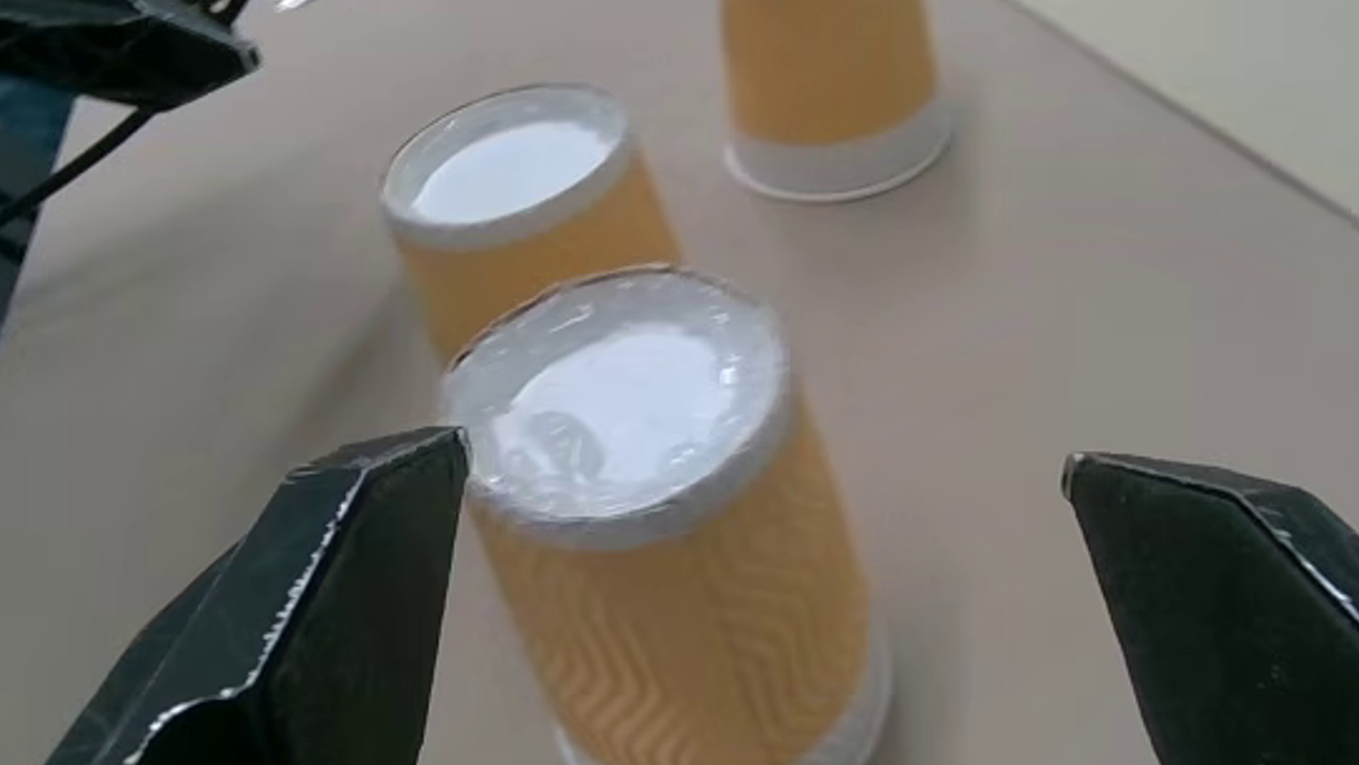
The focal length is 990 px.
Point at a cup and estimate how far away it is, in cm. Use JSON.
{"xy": [663, 525], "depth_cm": 13.6}
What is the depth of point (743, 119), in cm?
31.1
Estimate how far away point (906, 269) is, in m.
0.289
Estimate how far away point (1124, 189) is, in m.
0.296
